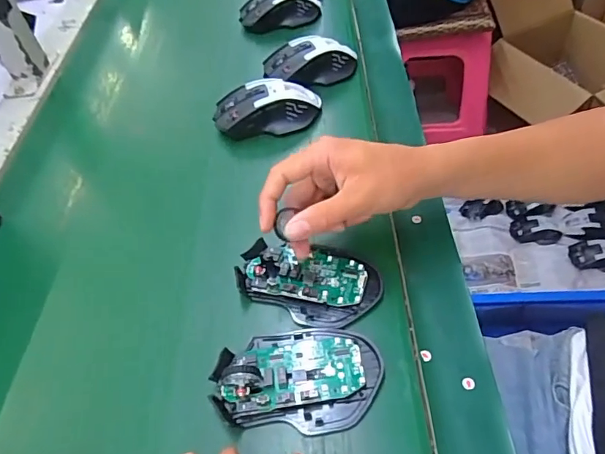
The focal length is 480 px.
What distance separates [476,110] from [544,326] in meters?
0.654

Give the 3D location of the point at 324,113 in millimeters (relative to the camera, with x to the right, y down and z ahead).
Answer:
(25, -128, 544)

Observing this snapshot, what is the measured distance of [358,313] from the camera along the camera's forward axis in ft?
1.223

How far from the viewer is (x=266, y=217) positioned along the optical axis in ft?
1.181

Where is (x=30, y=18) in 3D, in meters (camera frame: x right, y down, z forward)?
(-0.340, -0.261, 0.634)

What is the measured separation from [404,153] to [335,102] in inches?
8.54

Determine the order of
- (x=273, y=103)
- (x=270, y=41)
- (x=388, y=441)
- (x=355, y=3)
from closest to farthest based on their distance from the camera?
(x=388, y=441), (x=273, y=103), (x=270, y=41), (x=355, y=3)

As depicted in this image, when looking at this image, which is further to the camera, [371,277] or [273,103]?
[273,103]

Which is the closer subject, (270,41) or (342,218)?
(342,218)

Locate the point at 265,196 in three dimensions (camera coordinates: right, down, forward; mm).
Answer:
(-27, -22, 359)

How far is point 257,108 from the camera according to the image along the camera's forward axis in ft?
1.665

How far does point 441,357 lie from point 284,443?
0.124m

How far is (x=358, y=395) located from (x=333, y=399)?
18 millimetres

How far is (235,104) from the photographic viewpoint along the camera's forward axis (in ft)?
1.720

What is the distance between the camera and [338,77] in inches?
22.86

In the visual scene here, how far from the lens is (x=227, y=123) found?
0.525 metres

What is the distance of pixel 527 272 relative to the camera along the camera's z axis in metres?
1.000

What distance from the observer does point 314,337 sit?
0.363 m

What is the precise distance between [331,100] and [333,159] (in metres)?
0.227

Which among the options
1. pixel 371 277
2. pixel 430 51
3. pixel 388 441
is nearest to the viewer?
pixel 388 441

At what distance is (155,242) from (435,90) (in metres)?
1.347

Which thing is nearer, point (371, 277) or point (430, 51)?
point (371, 277)

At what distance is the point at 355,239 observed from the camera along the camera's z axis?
0.429 m
